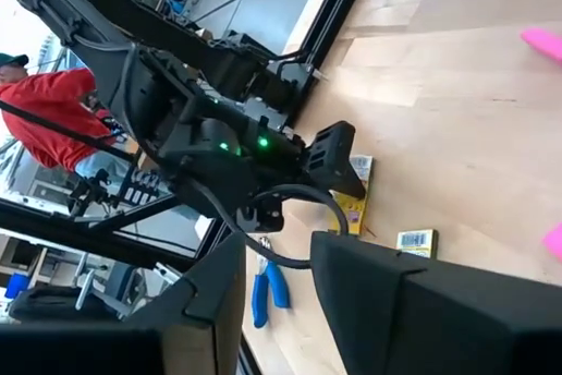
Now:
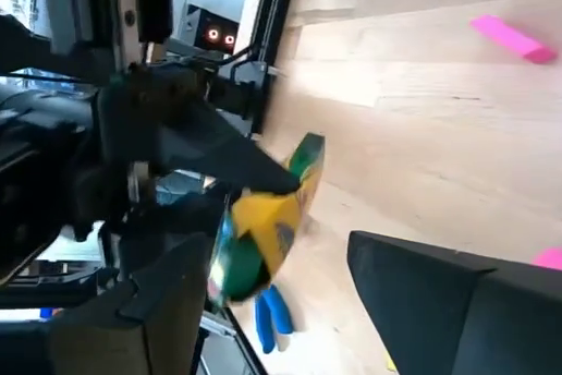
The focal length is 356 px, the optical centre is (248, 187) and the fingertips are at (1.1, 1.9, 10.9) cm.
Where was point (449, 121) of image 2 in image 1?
[484, 119]
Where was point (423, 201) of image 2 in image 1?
[448, 185]
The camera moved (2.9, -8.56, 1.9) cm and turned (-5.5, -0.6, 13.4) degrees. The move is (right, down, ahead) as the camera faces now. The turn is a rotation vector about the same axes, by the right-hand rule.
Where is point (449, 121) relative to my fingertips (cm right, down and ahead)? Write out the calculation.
Match in image 1: (484, 119)
Lens distortion: small
Without the rotation = (484, 119) rotated by (5.5, 0.6, -13.4) degrees = (470, 27)
Disparity in y = 27 - 121 = -94 px
Pixels from centre = 27 - 187 = -160 px
Depth = (focal length * move down - pixels from centre * move ahead) / disparity = (356 * (-8.56) - (-160) * 1.9) / (-94) = (-3047.36 - (-304)) / (-94) = -2743.36 / (-94) = 29.2 cm
Right of the camera ≈ 16.6 cm
Down from the camera ≈ -5.5 cm
Offset = (right, down, depth) - fingertips = (16.6, -5.5, 29.2) - (1.1, 1.9, 10.9) = (15.5, -7.4, 18.3) cm
If I closed now, would that point be between the fingertips? no
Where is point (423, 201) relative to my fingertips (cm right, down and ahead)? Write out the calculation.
Match in image 1: (448, 185)
Lens distortion: small
Without the rotation = (448, 185) rotated by (5.5, 0.6, -13.4) degrees = (445, 103)
Disparity in y = 103 - 201 = -98 px
Pixels from centre = 103 - 187 = -84 px
Depth = (focal length * move down - pixels from centre * move ahead) / disparity = (356 * (-8.56) - (-84) * 1.9) / (-98) = (-3047.36 - (-159.6)) / (-98) = -2887.76 / (-98) = 29.5 cm
Right of the camera = (x - centre x) * depth / focal length = (423 - 248) * 29.5 / 356 = 14.5 cm
Down from the camera = (y - centre y) * depth / focal length = (201 - 187) * 29.5 / 356 = 1.2 cm
Offset = (right, down, depth) - fingertips = (14.5, 1.2, 29.5) - (1.1, 1.9, 10.9) = (13.4, -0.7, 18.6) cm
If I closed now, would that point be between the fingertips? no
